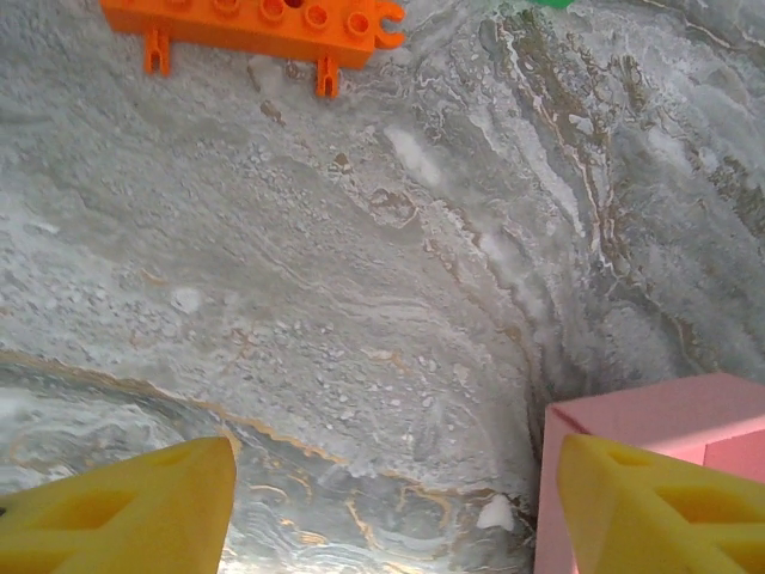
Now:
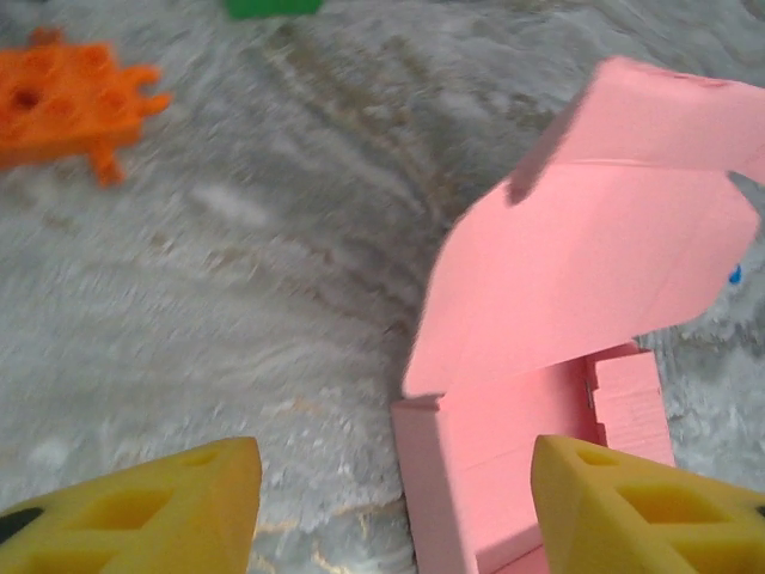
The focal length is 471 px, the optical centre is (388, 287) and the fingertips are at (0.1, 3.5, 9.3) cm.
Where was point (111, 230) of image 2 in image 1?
[309, 135]
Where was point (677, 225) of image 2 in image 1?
out of view
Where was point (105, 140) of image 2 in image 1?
[334, 58]
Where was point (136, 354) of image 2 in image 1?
[284, 248]
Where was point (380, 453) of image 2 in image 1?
[446, 442]
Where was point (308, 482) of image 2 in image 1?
[373, 432]
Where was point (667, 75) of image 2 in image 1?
out of view
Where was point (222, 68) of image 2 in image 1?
[457, 31]
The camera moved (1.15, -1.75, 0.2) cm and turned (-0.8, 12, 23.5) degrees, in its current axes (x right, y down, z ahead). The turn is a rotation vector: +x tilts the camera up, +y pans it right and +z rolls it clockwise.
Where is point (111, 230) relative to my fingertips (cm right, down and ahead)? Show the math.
In image 1: (309, 135)
Lens distortion: small
Without the rotation = (309, 135) rotated by (0.8, -12, -23.5) degrees = (143, 185)
Shift in y = 185 - 230 = -45 px
Pixels from centre = 185 - 287 = -102 px
Depth = (focal length * move down - pixels from centre * move ahead) / shift = (471 * (-1.75) - (-102) * 0.2) / (-45) = (-824.25 - (-20.4)) / (-45) = -803.85 / (-45) = 17.9 cm
Right of the camera = (x - centre x) * depth / focal length = (111 - 388) * 17.9 / 471 = -10.5 cm
Down from the camera = (y - centre y) * depth / focal length = (230 - 287) * 17.9 / 471 = -2.2 cm
From the fingertips = (right, down, depth) - fingertips = (-10.5, -2.2, 17.9) - (0.1, 3.5, 9.3) = (-10.6, -5.7, 8.6) cm
If I closed now, would that point be between the fingertips? no
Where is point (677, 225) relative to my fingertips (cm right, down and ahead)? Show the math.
In image 1: out of view, so can't triangulate
Depth ~ 21.7 cm
Right of the camera ~ 13.5 cm
Down from the camera ~ -2.9 cm
From the fingertips = (right, down, depth) - fingertips = (13.5, -2.9, 21.7) - (0.1, 3.5, 9.3) = (13.4, -6.4, 12.4) cm
If I closed now, would that point be between the fingertips? no
